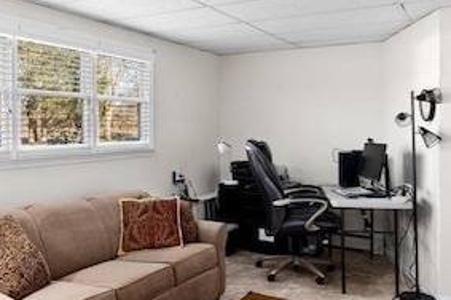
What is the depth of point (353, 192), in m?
4.473
